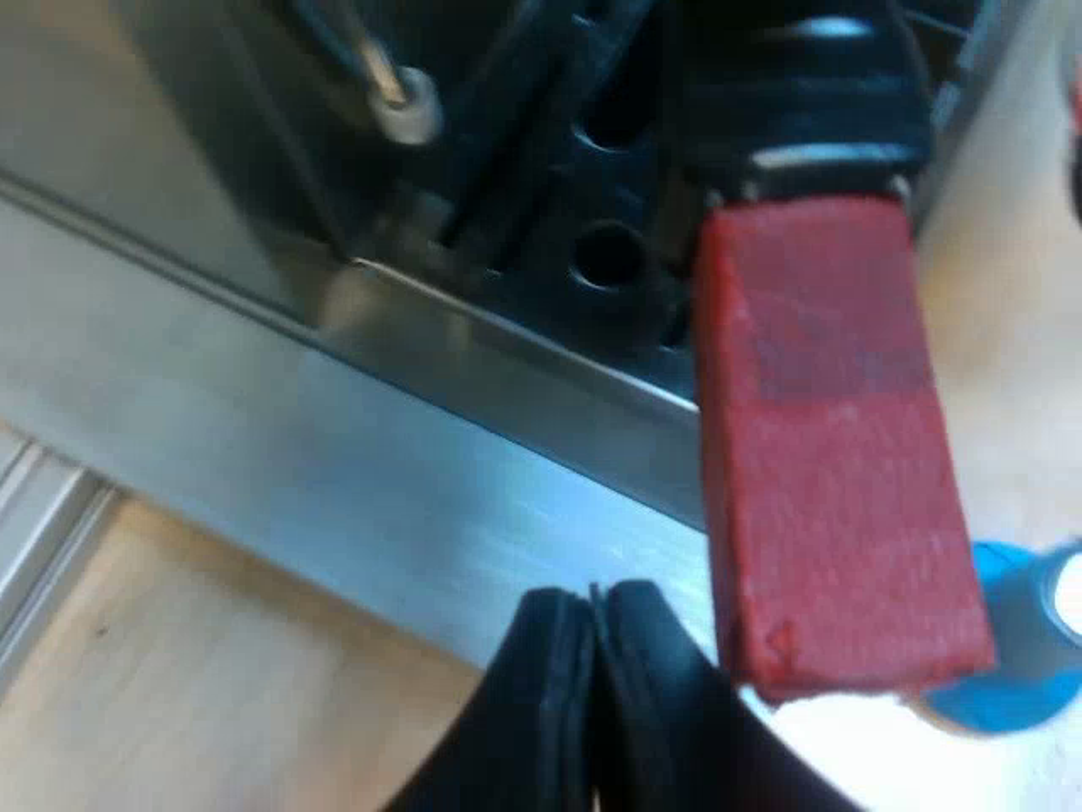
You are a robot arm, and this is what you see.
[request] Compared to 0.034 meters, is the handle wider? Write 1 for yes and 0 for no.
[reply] 0
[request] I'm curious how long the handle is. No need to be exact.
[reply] 0.04 meters
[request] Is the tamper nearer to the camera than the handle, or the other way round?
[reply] The handle
